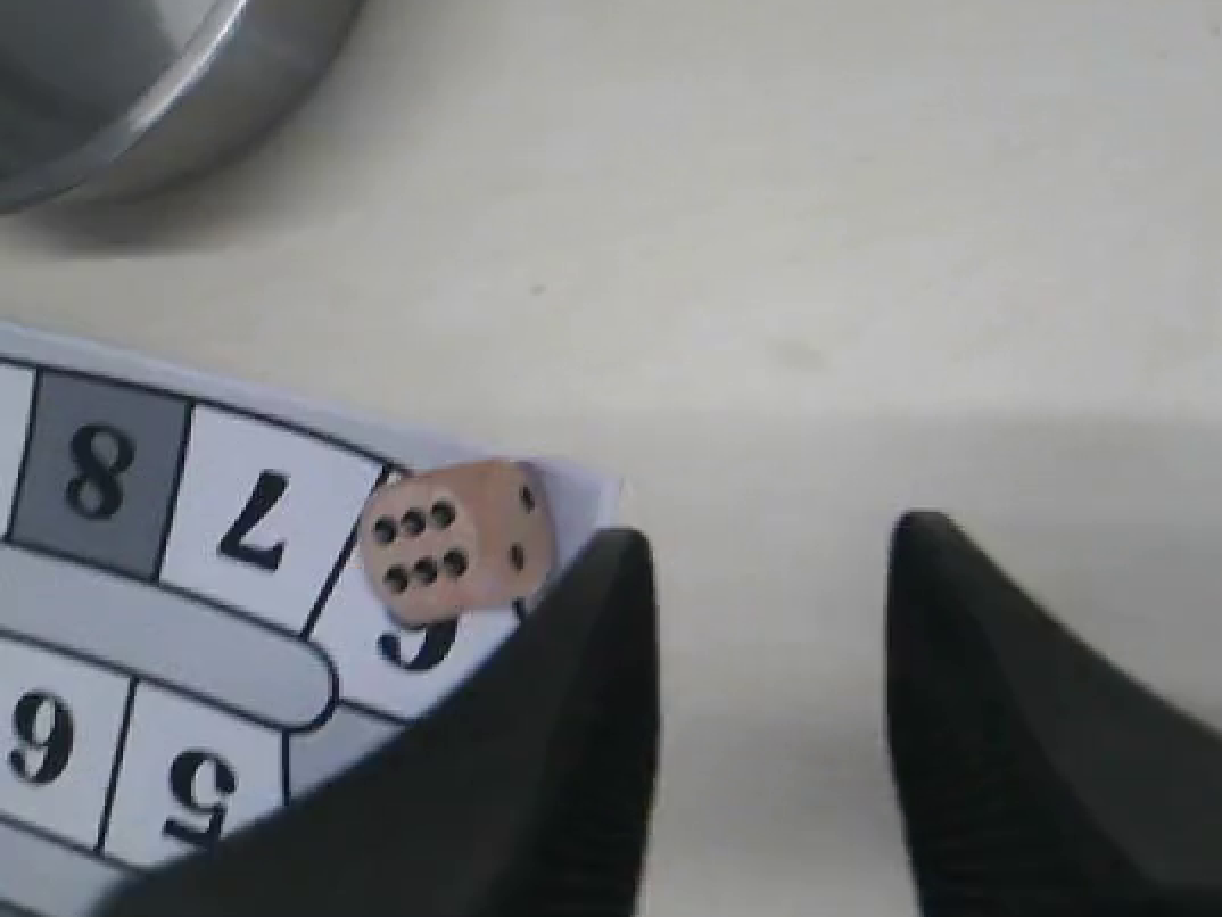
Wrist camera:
In the real world, the longest dimension of the die is about 38 mm.
The true width of the die is 27 mm.
